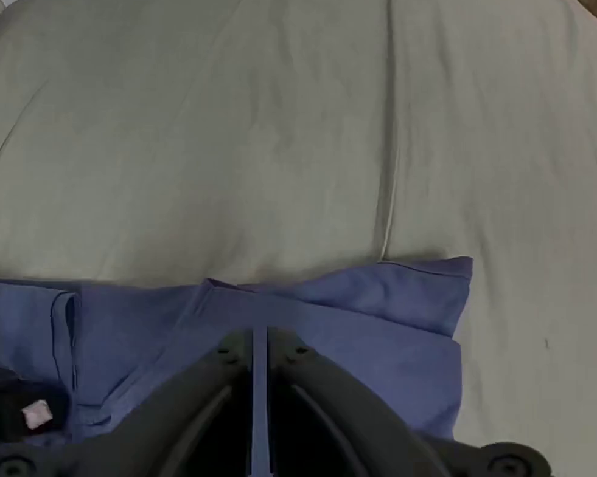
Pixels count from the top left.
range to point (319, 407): 7.3 cm
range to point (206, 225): 26.5 cm
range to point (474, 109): 28.5 cm
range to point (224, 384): 8.1 cm
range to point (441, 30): 33.4 cm
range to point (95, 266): 25.9 cm
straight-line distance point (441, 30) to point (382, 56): 9.6 cm
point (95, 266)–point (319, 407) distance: 25.6 cm
